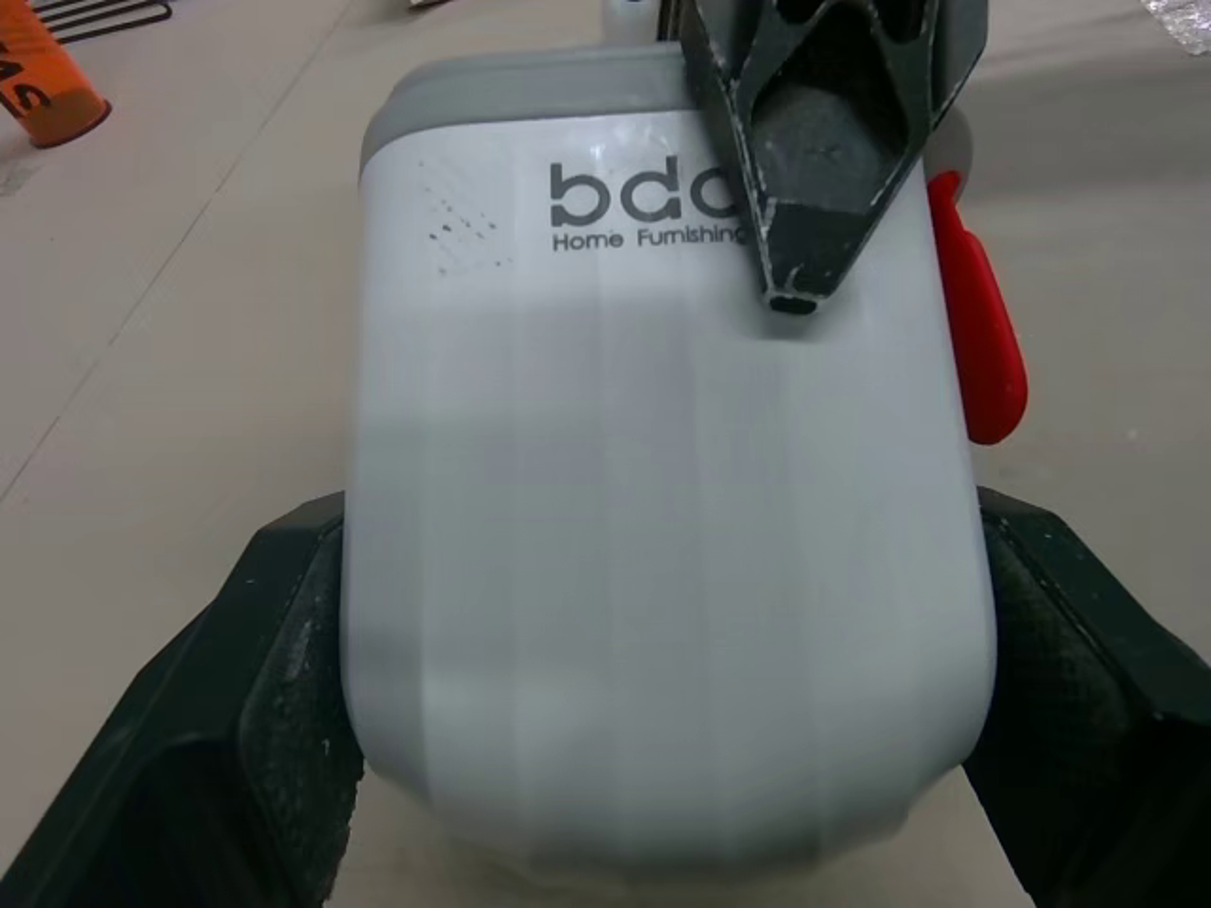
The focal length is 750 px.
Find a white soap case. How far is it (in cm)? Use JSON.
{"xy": [665, 530], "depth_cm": 6.3}
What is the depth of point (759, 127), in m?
0.068
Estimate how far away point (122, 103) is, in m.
0.443
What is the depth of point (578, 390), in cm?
6.7
